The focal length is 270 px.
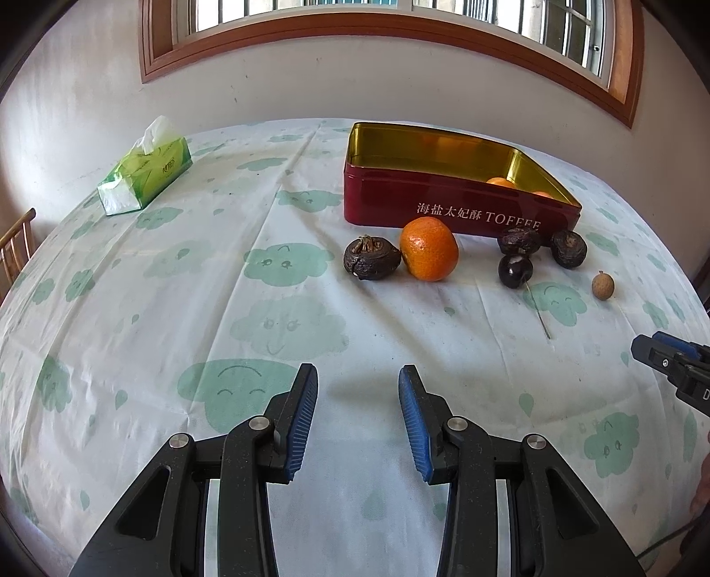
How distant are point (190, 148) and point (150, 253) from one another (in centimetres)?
36.5

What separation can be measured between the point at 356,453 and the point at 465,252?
6.63 inches

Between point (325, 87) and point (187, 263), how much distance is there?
601 millimetres

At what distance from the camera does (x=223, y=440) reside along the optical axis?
0.071m

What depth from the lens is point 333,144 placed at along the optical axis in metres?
0.373

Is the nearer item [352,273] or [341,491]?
[341,491]

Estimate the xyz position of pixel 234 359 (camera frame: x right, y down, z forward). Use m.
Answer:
(-0.068, 0.033, 0.138)

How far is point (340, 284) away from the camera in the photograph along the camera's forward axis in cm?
17.7

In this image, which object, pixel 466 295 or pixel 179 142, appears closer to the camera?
pixel 466 295

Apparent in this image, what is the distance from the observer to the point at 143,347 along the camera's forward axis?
0.136m

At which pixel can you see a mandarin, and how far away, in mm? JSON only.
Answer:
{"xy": [428, 249], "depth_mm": 155}

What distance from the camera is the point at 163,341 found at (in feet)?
0.463

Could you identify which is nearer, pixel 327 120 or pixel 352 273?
pixel 352 273

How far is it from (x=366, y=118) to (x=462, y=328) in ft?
2.092

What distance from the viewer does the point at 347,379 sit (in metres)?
0.134

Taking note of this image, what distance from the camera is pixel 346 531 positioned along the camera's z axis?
0.085m

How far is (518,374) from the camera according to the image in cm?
13.5

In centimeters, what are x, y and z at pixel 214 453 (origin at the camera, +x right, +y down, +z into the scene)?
(-4.3, 4.6, 6.5)
